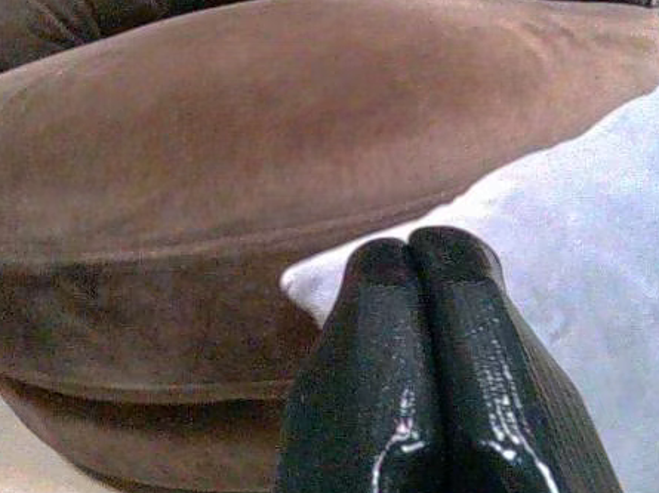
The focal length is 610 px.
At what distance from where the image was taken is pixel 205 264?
374 mm

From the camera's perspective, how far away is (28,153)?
422 mm

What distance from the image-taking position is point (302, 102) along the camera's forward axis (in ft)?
1.305

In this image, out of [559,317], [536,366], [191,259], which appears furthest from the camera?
[191,259]

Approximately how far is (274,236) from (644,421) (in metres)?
0.224

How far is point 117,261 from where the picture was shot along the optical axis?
38.1cm

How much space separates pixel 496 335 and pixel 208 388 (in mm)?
405

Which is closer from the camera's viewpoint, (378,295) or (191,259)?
(378,295)

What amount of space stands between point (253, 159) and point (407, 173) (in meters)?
0.096

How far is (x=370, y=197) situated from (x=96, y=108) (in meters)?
0.219

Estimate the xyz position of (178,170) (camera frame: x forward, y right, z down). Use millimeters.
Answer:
(382, -95, -48)

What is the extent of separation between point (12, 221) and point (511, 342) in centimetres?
40.1

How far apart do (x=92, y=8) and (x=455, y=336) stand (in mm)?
789

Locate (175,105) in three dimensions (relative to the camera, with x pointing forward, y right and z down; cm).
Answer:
(42.0, -10.7, -9.8)

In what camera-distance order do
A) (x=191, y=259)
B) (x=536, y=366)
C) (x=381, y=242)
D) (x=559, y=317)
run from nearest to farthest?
(x=536, y=366)
(x=381, y=242)
(x=559, y=317)
(x=191, y=259)

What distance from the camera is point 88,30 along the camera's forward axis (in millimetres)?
732

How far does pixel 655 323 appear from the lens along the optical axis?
30.1cm

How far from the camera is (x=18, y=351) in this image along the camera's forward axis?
46.5 centimetres

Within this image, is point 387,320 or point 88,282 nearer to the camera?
point 387,320

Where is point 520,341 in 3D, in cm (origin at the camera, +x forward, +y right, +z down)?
(6.6, 2.1, 1.0)

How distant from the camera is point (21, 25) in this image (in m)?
0.670

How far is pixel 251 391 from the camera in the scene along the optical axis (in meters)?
0.446

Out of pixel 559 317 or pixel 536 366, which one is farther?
pixel 559 317
